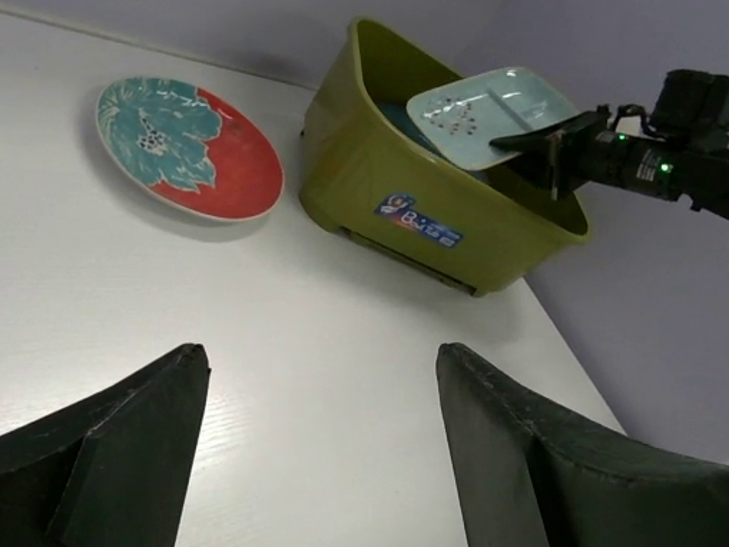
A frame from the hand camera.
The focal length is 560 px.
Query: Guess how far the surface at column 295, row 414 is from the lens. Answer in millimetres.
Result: Approximately 495 millimetres.
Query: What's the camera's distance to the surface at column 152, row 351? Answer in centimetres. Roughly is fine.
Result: That's 45 centimetres.
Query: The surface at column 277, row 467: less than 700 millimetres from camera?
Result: Yes
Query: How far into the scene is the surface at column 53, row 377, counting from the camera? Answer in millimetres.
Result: Looks like 387 millimetres.
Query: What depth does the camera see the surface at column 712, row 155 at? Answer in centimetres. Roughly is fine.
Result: It's roughly 52 centimetres from the lens.
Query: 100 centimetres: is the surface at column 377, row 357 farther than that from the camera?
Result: No
